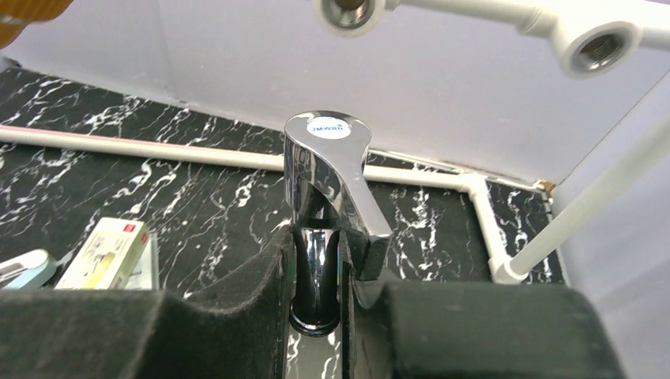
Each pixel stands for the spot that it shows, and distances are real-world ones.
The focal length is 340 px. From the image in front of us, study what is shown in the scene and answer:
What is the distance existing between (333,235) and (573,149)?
66.5 cm

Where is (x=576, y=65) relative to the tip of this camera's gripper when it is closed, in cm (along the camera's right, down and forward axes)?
(15.0, -9.3, 5.1)

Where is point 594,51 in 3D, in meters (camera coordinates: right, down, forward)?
(0.150, -0.082, 0.196)

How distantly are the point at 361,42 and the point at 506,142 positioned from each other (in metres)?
0.33

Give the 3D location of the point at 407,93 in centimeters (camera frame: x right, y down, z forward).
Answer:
(12.6, -17.5, 60.2)

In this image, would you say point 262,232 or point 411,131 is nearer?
point 262,232

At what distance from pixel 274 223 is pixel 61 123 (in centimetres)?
44.0

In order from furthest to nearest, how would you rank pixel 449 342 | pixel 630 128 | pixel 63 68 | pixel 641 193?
pixel 63 68 → pixel 630 128 → pixel 641 193 → pixel 449 342

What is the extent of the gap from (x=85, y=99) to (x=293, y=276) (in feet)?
2.44

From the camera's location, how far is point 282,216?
544 millimetres

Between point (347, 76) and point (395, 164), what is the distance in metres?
0.19

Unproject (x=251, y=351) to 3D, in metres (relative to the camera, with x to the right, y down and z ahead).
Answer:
(-0.016, 0.030, 0.064)

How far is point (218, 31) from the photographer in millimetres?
572

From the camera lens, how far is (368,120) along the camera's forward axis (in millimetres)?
654

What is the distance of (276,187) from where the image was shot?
1.907 feet

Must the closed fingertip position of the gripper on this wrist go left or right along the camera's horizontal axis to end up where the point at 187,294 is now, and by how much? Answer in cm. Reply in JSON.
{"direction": "left", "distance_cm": 18.4}

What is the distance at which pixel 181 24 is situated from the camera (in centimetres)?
57.4

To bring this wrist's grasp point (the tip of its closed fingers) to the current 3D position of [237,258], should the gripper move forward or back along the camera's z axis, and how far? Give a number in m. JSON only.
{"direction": "forward", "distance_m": 0.336}

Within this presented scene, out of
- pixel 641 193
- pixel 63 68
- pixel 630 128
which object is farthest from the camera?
pixel 63 68

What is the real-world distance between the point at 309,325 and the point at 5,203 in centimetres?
59.6

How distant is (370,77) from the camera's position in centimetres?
59.1

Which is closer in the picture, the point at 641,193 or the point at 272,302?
the point at 272,302

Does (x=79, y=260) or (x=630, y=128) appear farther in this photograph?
(x=630, y=128)

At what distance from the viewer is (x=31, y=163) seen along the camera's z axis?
542 mm

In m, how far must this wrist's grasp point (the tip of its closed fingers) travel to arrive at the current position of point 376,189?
0.47

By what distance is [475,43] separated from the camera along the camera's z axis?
0.52 m

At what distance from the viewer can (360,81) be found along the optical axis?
598mm
